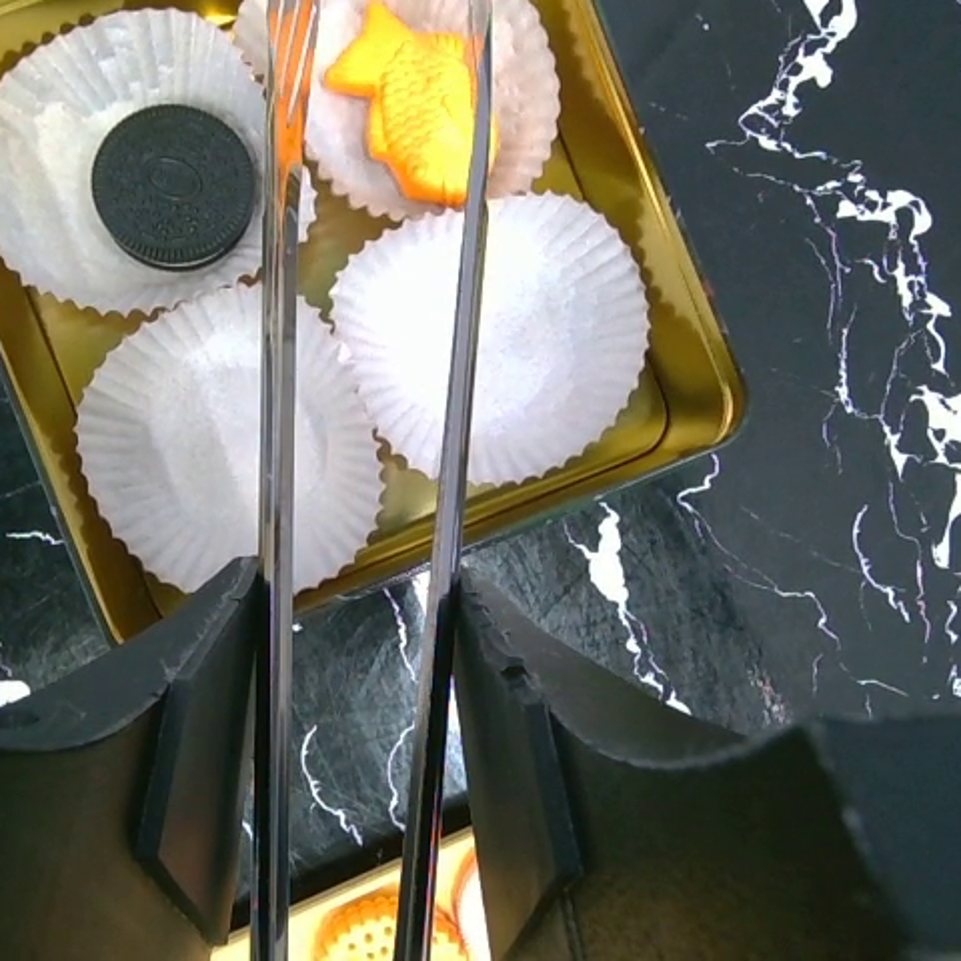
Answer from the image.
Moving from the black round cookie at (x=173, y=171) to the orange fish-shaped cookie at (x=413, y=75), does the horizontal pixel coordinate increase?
Yes.

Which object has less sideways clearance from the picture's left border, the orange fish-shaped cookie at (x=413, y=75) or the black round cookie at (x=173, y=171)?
The black round cookie.

